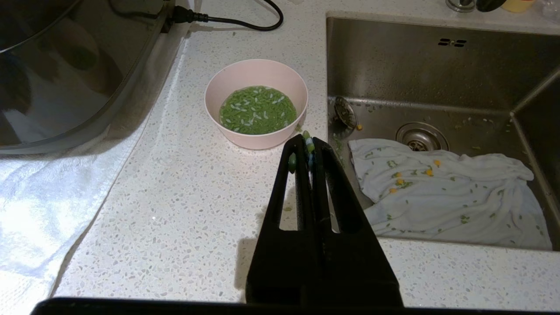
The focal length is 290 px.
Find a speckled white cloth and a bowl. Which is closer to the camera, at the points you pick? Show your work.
Speckled white cloth: at (446, 193), depth: about 54.9 cm
Bowl: at (257, 105), depth: about 37.0 cm
Comparison: 37.0 < 54.9
Closer to the camera: bowl
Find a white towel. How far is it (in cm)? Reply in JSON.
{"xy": [43, 197], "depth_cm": 30.1}
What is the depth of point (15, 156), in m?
0.31
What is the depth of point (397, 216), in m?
0.52
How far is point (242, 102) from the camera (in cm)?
37.1
